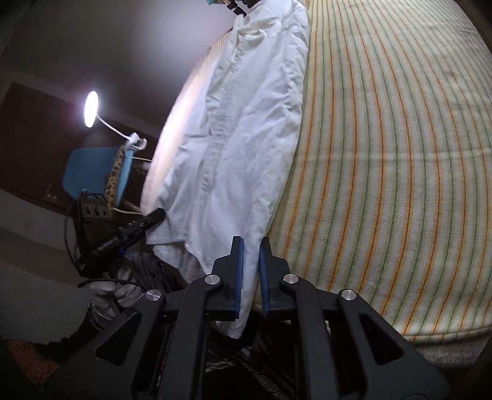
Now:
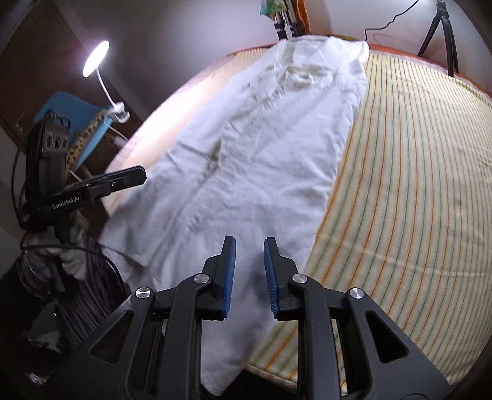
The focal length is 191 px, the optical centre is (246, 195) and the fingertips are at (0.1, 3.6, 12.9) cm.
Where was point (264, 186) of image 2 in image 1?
[247, 129]
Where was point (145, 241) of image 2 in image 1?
[179, 219]
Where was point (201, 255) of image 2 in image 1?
[215, 206]
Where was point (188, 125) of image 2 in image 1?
[187, 119]
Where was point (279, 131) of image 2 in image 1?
[249, 86]
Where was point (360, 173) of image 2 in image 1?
[331, 88]
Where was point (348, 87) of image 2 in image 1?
[290, 22]
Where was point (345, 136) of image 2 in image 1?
[297, 60]
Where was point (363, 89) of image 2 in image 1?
[302, 16]
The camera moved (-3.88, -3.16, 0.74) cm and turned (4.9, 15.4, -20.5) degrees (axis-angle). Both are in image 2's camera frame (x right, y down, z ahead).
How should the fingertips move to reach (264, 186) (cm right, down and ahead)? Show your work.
Same point in image 1: (247, 129)
Lens distortion: small
With the camera's turn undone = (247, 129) rotated by (-4.9, -15.4, 20.5) degrees = (217, 141)
Parallax in x = 217 - 264 = -47 px
Pixels from centre = 217 - 246 = -29 px
Depth = (focal length * move right - pixels from centre * move ahead) / parallax = (191 * (-3.88) - (-29) * 0.74) / (-47) = (-741.08 - (-21.46)) / (-47) = -719.62 / (-47) = 15.3 cm
Right of the camera = (x - centre x) * depth / focal length = (264 - 246) * 15.3 / 191 = 1.4 cm
Down from the camera = (y - centre y) * depth / focal length = (186 - 195) * 15.3 / 191 = -0.7 cm
From the fingertips = (right, down, depth) - fingertips = (1.4, -0.7, 15.3) - (0.1, 3.6, 12.9) = (1.3, -4.3, 2.4) cm
Would closing now pinch that exact spot? no
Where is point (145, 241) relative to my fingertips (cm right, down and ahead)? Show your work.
Same point in image 1: (179, 219)
Lens distortion: too large to triangulate
Estimated depth ≈ 17.0 cm
Right of the camera ≈ -10.3 cm
Down from the camera ≈ 4.6 cm
From the fingertips = (right, down, depth) - fingertips = (-10.3, 4.6, 17.0) - (0.1, 3.6, 12.9) = (-10.4, 1.0, 4.1) cm
Would closing now pinch that exact spot? no
